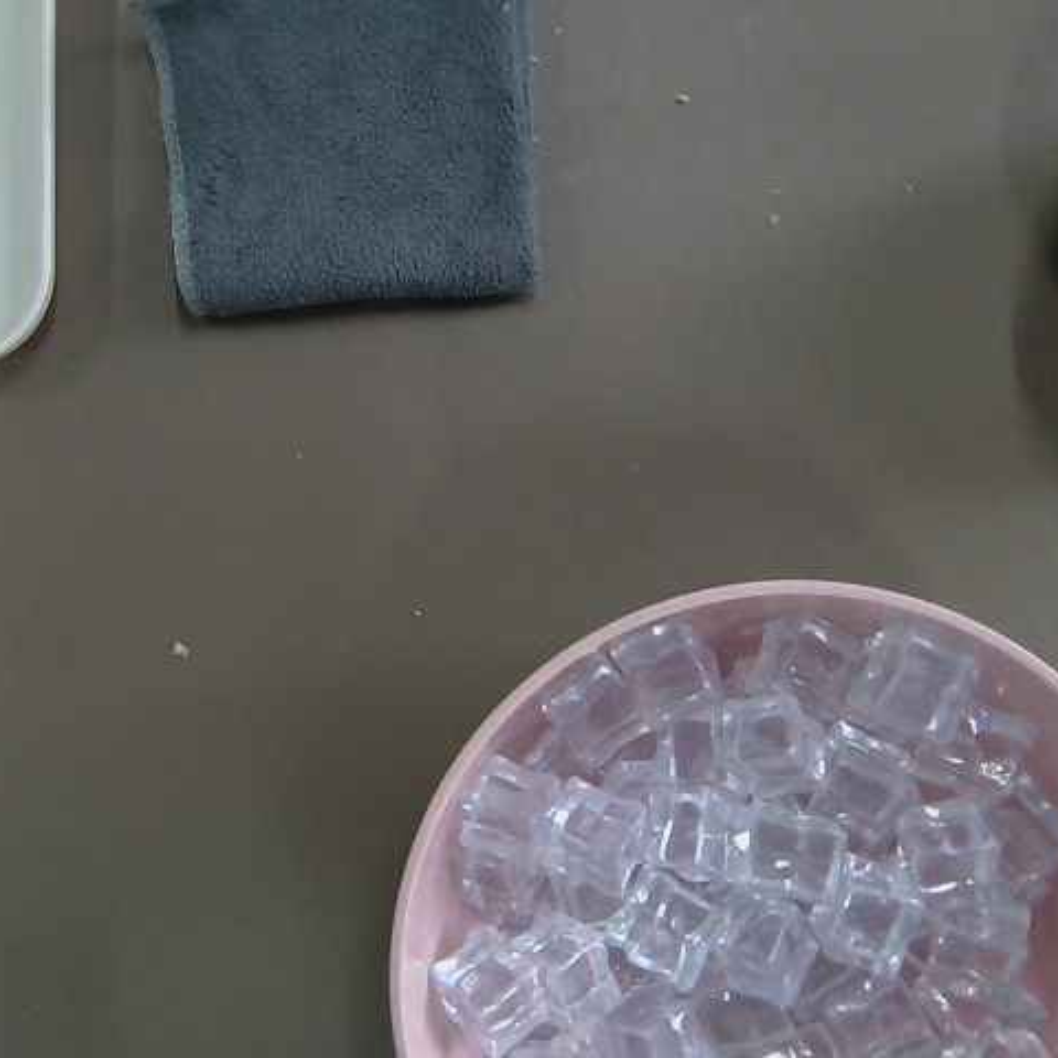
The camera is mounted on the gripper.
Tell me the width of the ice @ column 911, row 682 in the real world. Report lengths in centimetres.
I'd put it at 2.5 centimetres.
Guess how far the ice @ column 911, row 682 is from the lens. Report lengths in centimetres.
Close to 27.1 centimetres.
